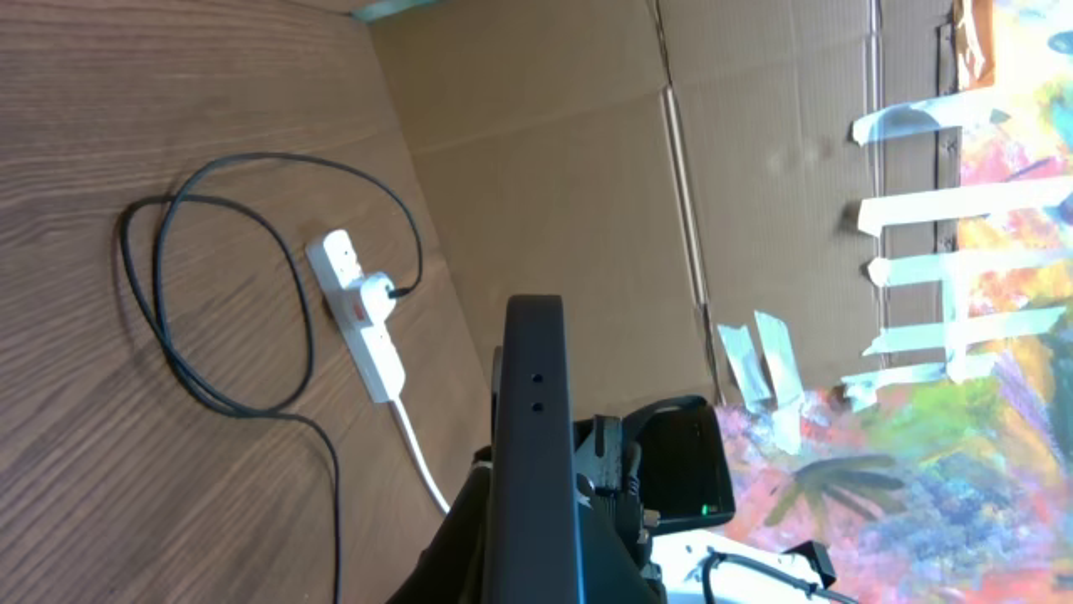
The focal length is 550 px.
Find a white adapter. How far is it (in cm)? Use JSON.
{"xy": [356, 291], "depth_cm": 58.4}
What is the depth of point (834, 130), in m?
0.857
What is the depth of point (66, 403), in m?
0.312
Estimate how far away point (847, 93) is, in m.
0.835
